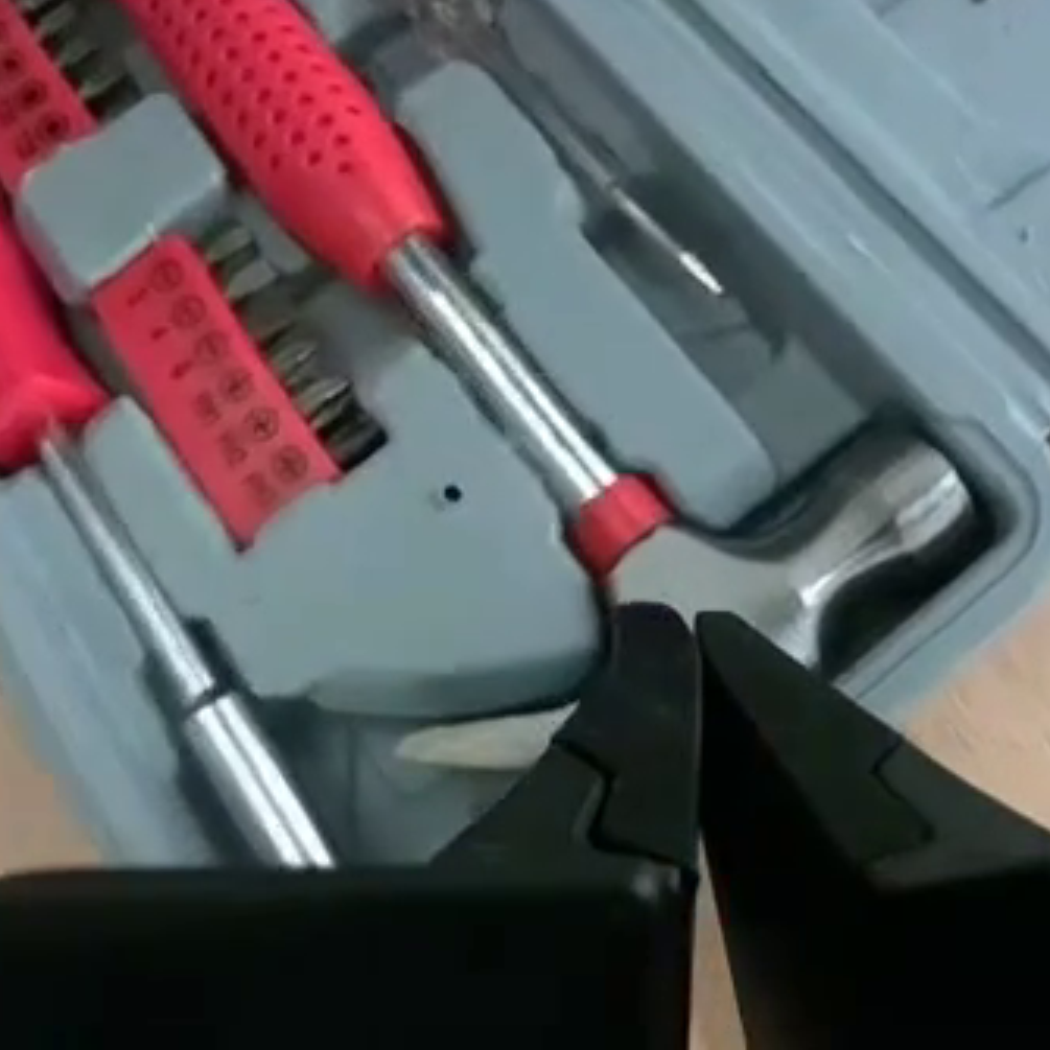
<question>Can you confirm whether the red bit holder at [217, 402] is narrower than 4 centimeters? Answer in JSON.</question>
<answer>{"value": true}</answer>
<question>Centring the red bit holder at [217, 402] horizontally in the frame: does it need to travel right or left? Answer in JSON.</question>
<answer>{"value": "right"}</answer>
